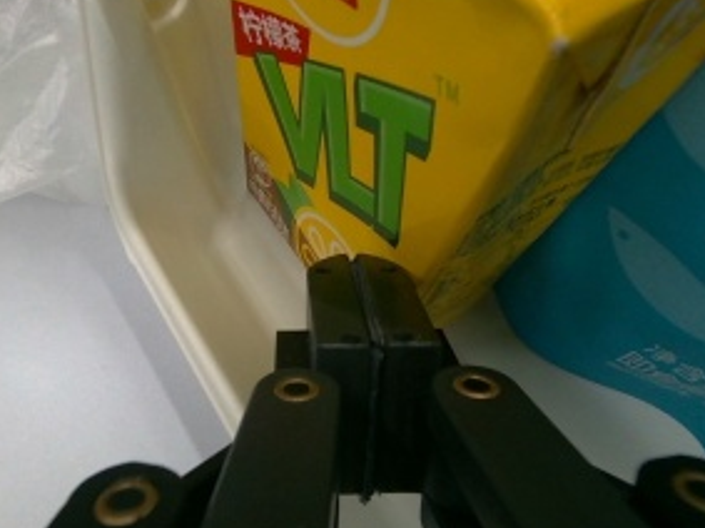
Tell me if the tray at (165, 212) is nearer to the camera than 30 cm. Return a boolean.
True
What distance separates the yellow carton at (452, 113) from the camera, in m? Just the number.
0.068
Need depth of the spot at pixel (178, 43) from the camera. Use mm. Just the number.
115
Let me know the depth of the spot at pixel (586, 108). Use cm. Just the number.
6.7
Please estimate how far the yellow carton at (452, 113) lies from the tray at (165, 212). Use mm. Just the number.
88
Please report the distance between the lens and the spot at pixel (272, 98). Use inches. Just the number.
4.3
